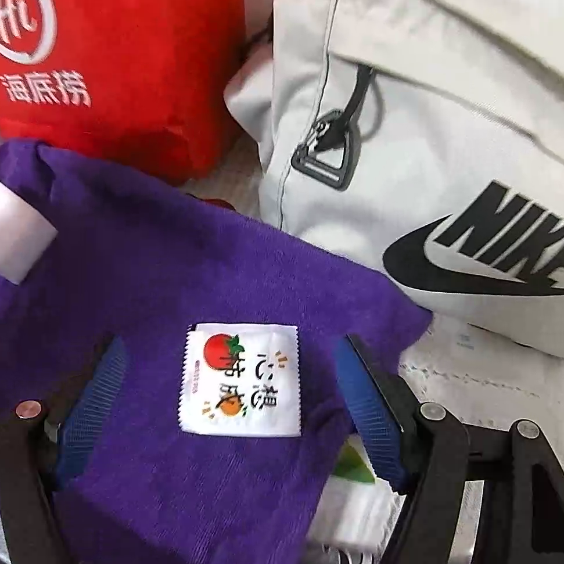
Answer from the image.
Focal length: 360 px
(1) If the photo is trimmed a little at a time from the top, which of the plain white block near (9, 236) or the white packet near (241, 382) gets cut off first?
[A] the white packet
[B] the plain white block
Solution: B
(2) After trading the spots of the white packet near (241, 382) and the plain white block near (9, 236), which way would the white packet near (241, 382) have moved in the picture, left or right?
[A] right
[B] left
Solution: B
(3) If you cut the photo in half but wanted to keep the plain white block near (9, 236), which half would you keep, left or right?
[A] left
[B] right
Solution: A
